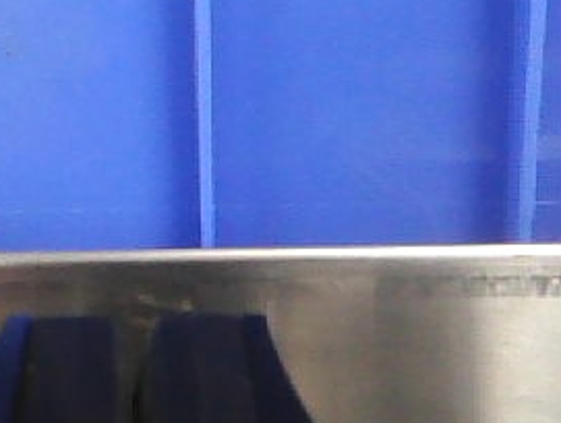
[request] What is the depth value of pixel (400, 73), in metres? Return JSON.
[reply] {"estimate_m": 0.224}
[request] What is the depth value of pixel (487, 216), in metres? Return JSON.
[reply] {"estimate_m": 0.229}
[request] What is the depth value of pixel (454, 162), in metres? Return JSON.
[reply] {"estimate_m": 0.233}
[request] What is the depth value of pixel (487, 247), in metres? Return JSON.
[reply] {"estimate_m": 0.209}
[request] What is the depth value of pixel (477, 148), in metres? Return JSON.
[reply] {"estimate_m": 0.232}
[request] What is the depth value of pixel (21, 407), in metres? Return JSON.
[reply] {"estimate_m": 0.093}
